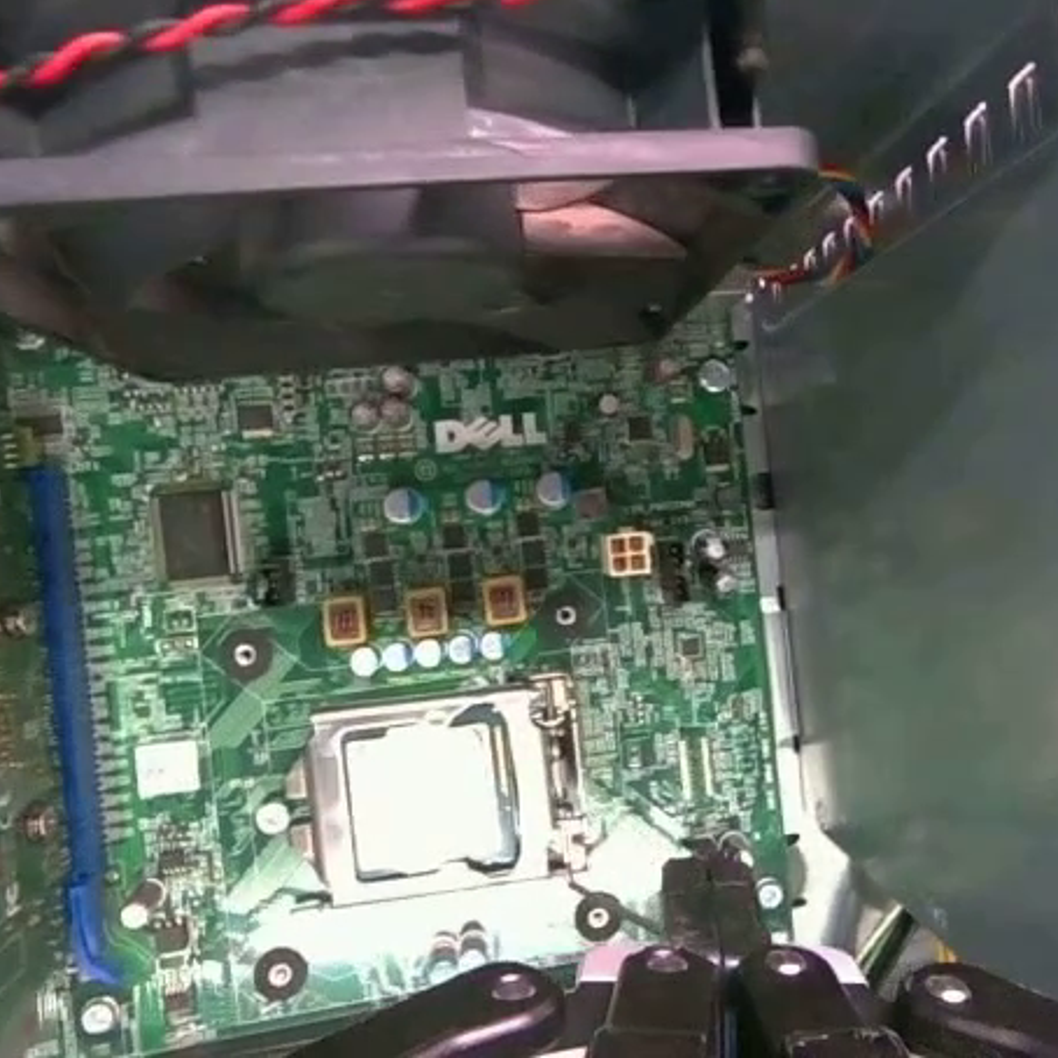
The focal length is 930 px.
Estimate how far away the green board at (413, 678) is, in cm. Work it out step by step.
Real size ≈ 15.9 cm
Edge pixels: (94, 700), (764, 656)
Size in the image = √((764 − 94)² + (700 − 656)²) = 671 px
Depth = focal length × real size ÷ size in the image = 930 × 15.9 ÷ 671 = 22.0 cm
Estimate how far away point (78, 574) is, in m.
0.208
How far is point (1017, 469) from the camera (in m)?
0.132
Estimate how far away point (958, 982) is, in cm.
10.3
